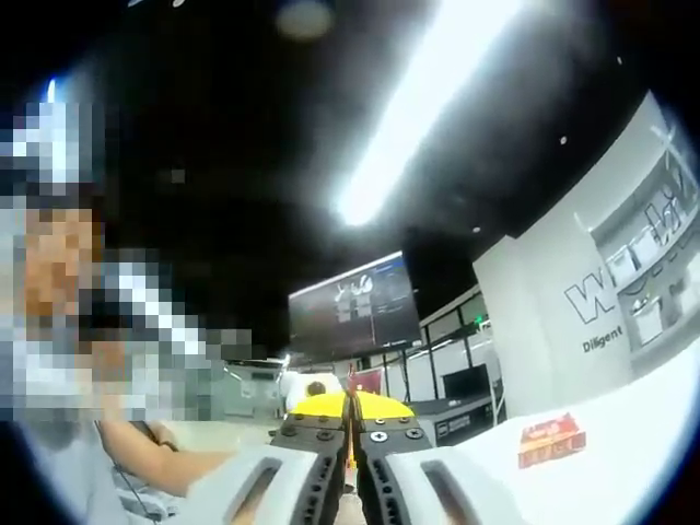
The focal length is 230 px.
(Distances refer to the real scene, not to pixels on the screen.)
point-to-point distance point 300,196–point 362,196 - 2.1 ft
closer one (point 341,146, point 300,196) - point 341,146
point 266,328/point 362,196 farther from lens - point 266,328
